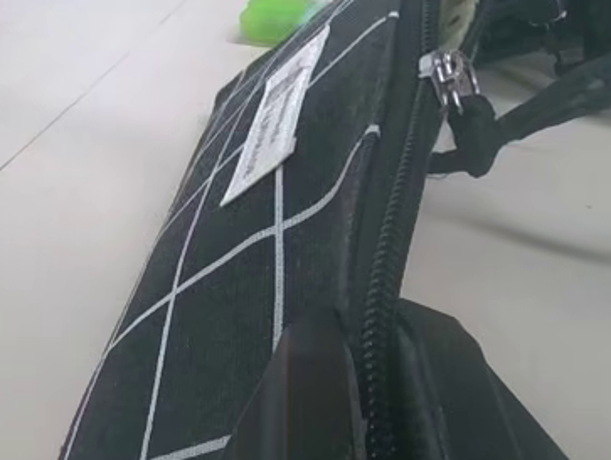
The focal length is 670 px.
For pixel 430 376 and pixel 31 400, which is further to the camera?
pixel 31 400

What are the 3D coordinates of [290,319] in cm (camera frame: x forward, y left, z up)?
(11.0, 0.2, -1.5)

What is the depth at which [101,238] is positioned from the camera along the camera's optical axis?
25.3cm

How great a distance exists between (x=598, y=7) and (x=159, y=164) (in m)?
0.175

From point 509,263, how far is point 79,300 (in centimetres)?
14.3

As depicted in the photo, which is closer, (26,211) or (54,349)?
(54,349)

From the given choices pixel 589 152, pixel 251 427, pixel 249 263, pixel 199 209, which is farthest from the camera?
pixel 589 152

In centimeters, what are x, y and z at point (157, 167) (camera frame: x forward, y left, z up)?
(28.3, 6.2, 2.6)

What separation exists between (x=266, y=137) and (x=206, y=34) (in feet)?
0.737

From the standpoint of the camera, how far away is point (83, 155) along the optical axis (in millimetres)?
303

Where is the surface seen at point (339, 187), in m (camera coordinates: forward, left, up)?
(0.119, -0.006, 0.007)

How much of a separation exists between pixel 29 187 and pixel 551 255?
0.216 m

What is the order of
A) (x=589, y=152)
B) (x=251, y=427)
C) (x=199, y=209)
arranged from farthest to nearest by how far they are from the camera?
(x=589, y=152)
(x=199, y=209)
(x=251, y=427)

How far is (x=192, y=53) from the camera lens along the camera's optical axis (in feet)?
1.194

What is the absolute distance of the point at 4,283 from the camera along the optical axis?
0.796ft

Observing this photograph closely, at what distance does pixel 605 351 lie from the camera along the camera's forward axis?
0.173 m

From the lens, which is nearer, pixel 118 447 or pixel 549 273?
pixel 118 447

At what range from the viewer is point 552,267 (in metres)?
0.199

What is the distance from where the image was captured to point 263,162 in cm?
16.7

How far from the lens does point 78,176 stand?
0.956ft

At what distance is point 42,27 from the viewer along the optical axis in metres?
0.439
